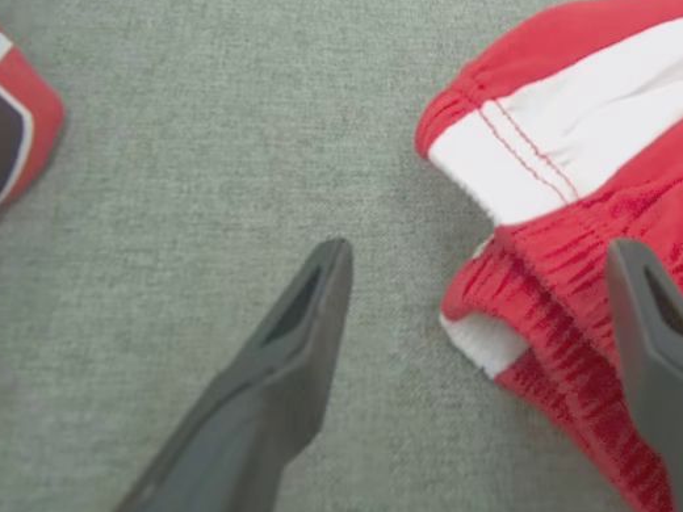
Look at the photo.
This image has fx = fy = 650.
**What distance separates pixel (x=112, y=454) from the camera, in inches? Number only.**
4.7

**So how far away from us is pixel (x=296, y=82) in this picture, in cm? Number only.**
16.3

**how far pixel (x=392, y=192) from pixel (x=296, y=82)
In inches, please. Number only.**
1.6

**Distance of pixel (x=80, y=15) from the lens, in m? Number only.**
0.177

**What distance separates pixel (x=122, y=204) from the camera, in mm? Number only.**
144

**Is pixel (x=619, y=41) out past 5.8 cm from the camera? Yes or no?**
Yes.

